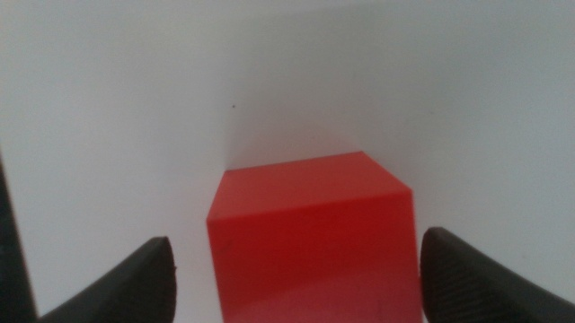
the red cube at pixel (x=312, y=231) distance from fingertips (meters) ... 0.020
